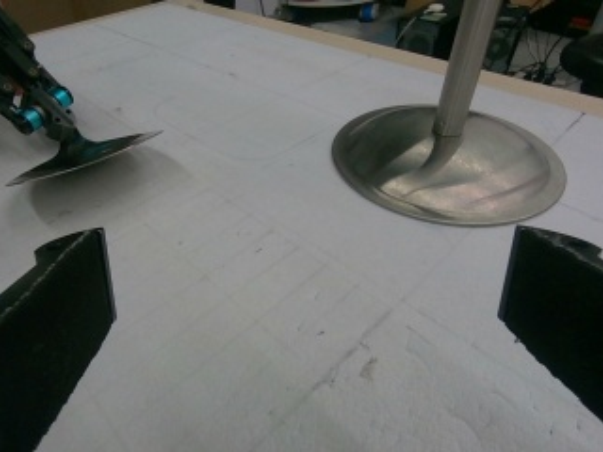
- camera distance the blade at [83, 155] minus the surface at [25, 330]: 202 millimeters
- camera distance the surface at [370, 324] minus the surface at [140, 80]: -217 millimeters
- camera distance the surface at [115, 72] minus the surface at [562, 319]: 339 millimeters
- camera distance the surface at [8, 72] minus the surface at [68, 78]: -133 millimeters
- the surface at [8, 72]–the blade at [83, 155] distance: 95 millimeters
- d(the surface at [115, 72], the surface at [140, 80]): 43 millimeters
